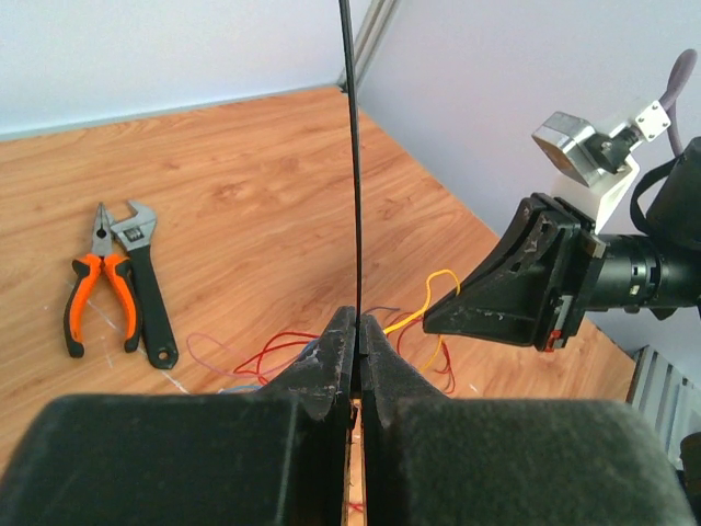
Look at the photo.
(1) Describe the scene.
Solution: A wood-grain tabletop with pale walls behind it holds a pair of pliers and an adjustable wrench lying side by side. Loose coloured wires are spread across the table, and a second black robot gripper reaches in from the right. The camera's own dark gripper fingers fill the bottom of the view.
(2) Is the black-handled adjustable wrench at (142, 287) further back in the scene than pixel (566, 335)? Reply YES or NO.
Solution: YES
(3) In terms of distance to the camera, which is greater: pixel (429, 114) or pixel (207, 306)?
Solution: pixel (429, 114)
(4) Give the depth of pixel (348, 191) relative to the camera. Roughly is fine.
Solution: around 63 cm
(5) Need depth of pixel (80, 243) from the camera. Roughly is fine.
Solution: around 41 cm
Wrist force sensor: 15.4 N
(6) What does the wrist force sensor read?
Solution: The wrist force sensor reads 15.4 N.
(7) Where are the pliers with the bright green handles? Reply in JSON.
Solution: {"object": "pliers", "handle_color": "orange and black, not green", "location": "left side of the table, beside the wrench"}
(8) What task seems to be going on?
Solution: Handling or sorting loose wires
